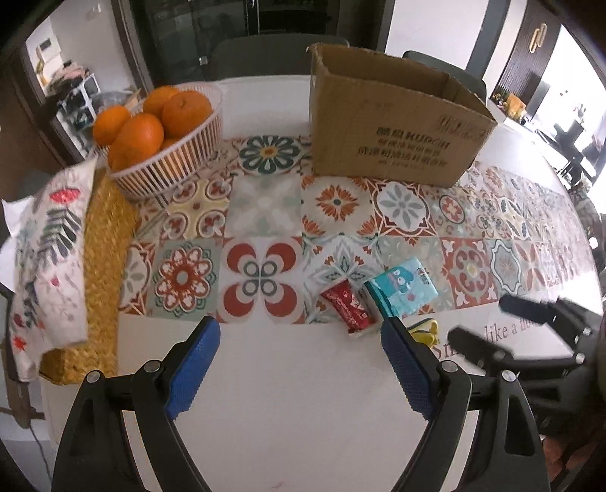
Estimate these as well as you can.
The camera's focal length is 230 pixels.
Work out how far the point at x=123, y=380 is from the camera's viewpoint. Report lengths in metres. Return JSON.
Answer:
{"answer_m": 0.061}
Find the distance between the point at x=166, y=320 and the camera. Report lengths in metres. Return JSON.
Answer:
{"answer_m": 0.222}
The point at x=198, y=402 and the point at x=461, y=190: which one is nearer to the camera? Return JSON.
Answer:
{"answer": "point at x=198, y=402"}
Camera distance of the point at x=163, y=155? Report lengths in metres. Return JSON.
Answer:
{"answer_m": 0.229}
